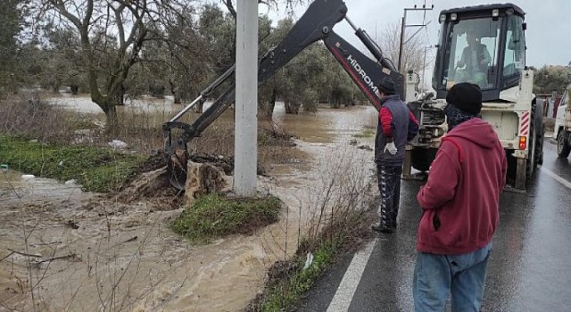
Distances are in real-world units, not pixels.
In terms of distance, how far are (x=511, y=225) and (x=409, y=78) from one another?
388 centimetres

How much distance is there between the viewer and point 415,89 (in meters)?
9.79

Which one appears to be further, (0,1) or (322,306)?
(0,1)

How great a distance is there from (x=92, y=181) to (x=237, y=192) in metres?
4.07

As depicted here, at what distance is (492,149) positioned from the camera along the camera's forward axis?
285cm

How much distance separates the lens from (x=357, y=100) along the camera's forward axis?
66.0m

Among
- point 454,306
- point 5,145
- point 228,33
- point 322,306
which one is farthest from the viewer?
point 228,33

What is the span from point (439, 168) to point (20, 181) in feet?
31.3

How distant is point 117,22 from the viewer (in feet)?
55.2

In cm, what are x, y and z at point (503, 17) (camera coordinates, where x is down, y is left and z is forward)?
(-272, -428, 912)

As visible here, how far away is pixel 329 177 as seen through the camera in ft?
32.7

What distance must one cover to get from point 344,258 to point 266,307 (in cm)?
159

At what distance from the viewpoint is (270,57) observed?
24.5 ft

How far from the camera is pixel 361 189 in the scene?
278 inches

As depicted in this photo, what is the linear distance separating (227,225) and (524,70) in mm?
6316

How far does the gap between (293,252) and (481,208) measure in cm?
291

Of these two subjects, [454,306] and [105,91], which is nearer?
[454,306]

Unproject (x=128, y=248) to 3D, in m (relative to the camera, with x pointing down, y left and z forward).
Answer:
(1.18, 1.99, 5.92)

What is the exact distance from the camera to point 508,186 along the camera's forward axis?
365 inches

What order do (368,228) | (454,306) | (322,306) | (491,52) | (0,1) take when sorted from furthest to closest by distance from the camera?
(0,1) → (491,52) → (368,228) → (322,306) → (454,306)

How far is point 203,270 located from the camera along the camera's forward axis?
5168 millimetres

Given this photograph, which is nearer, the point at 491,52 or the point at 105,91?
the point at 491,52

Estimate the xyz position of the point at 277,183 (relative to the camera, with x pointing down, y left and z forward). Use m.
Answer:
(0.58, 0.16, 9.98)
